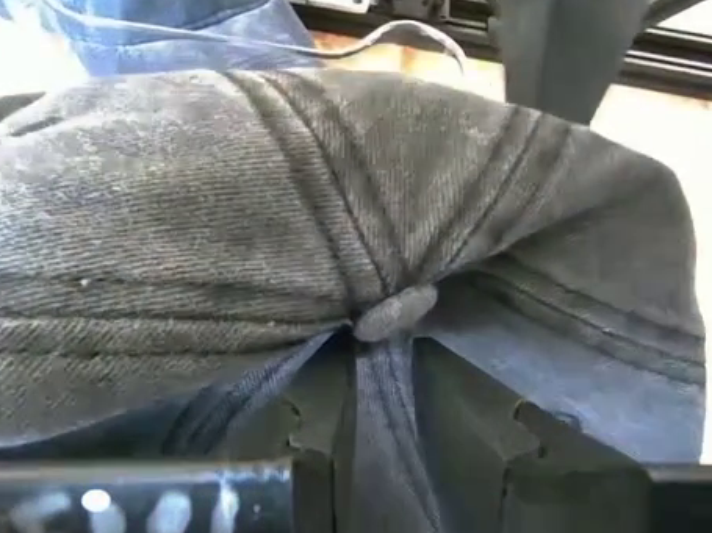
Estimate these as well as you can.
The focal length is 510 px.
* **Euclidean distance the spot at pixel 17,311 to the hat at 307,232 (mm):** 48
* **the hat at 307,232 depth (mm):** 91
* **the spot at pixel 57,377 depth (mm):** 79
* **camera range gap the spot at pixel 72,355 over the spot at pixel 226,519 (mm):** 44
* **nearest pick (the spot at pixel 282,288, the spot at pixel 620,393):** spot at pixel 282,288
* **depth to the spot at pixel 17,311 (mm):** 77
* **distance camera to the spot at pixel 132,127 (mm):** 87
